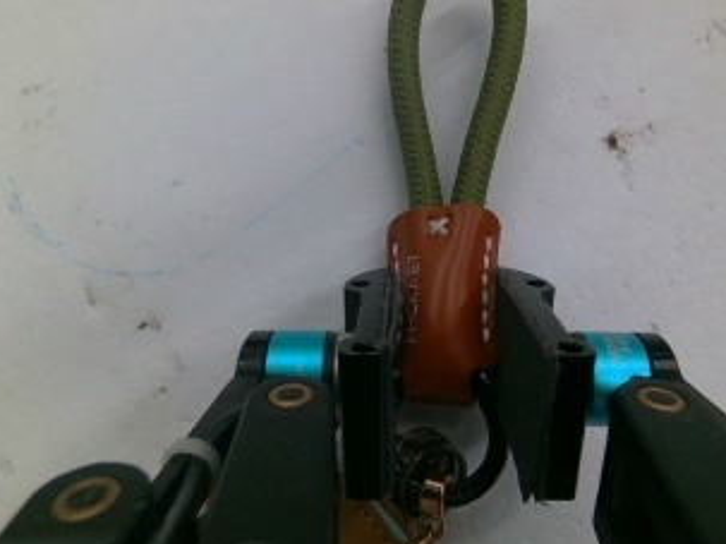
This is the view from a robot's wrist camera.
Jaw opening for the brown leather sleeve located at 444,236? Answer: 0.6 inches.
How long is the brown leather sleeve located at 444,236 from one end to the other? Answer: 1.3 inches.
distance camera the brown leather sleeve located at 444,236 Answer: 3.5 inches.
